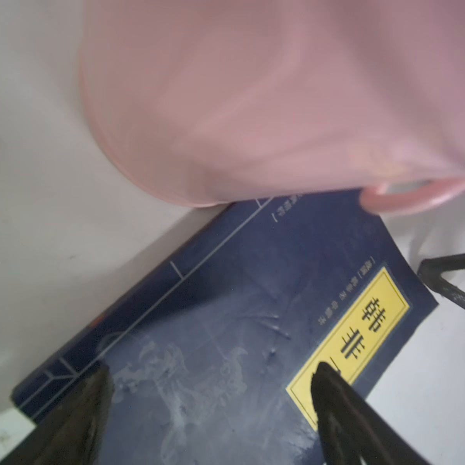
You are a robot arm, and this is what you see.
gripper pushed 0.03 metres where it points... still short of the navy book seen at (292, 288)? yep
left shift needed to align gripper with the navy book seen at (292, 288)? nope
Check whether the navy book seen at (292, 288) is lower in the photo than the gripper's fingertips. nope
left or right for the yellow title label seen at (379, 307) right
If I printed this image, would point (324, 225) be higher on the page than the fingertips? yep
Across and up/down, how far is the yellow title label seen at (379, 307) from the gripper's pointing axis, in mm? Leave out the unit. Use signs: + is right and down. [100, 22]
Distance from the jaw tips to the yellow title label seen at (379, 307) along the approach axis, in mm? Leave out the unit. 58
